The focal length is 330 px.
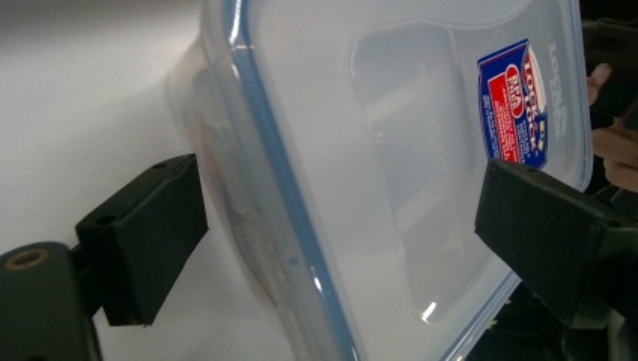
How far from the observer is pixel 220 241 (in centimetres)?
12.6

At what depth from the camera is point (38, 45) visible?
9.3cm

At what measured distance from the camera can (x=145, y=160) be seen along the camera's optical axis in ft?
0.362

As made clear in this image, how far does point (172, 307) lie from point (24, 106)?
7.7 centimetres

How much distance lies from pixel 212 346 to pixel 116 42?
113mm

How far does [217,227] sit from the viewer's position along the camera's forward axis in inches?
4.88

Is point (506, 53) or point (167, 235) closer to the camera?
point (167, 235)

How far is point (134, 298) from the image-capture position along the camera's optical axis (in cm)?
6.5

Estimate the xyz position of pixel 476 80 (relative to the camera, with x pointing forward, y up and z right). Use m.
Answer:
(0.103, 0.032, 0.050)

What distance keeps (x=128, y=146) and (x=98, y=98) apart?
0.055ft

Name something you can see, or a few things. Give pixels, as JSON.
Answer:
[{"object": "blue-sealed lid", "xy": [420, 151]}]

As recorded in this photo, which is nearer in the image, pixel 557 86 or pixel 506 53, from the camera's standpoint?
pixel 506 53

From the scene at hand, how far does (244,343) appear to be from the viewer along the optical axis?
0.436ft

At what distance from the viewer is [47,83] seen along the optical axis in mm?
95

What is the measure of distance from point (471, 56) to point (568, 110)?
0.084m

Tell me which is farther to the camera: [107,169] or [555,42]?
[555,42]

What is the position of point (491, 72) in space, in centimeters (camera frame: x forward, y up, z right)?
(10.7, 3.6, 5.7)

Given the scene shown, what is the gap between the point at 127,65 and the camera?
0.349 ft
